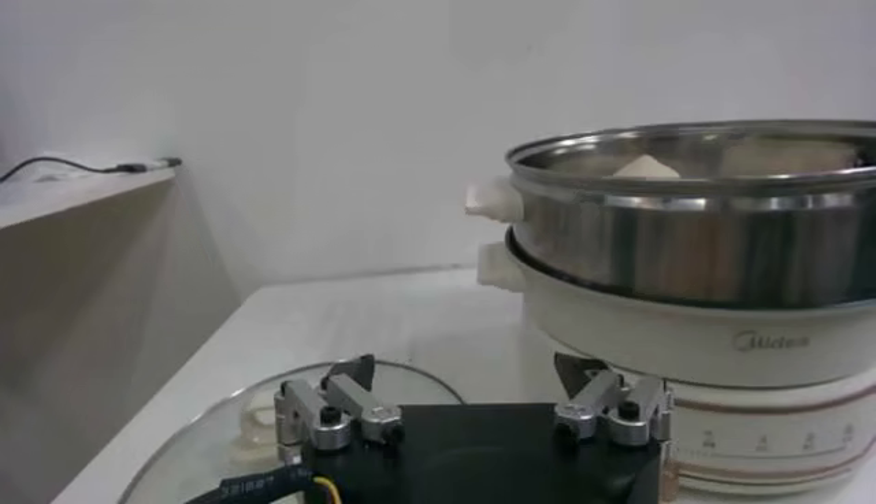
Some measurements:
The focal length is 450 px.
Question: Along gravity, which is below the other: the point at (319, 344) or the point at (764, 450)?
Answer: Of the point at (319, 344) and the point at (764, 450), the point at (319, 344) is lower.

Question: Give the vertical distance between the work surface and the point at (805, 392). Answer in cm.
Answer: The point at (805, 392) is 8.9 cm above the work surface.

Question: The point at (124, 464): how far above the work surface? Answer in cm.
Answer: Relative to the work surface, the height of the point at (124, 464) is 0.0 cm.

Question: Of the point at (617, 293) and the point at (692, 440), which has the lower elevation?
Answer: The one that's lower is the point at (692, 440).

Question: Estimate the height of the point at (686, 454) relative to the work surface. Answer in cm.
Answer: Measured up from the work surface, the point at (686, 454) is at 4.2 cm.

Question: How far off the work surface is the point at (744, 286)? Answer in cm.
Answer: Relative to the work surface, the height of the point at (744, 286) is 16.3 cm.

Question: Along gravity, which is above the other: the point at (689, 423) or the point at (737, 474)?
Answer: Of the point at (689, 423) and the point at (737, 474), the point at (689, 423) is higher.

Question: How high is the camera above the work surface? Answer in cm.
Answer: The lens's height over the work surface is 27.9 cm.

